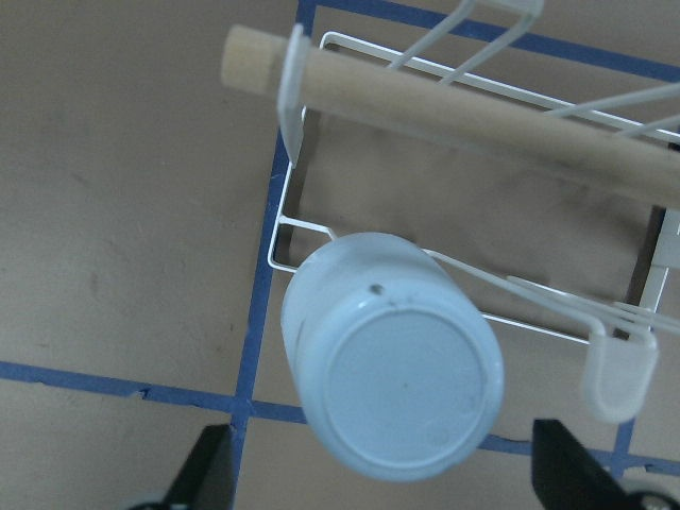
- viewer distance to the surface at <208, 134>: 27.5 cm
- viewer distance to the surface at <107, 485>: 28.9 cm
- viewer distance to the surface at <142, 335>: 28.2 cm
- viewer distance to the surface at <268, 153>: 27.8 cm
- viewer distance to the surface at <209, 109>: 27.4 cm
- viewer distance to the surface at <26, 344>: 27.9 cm
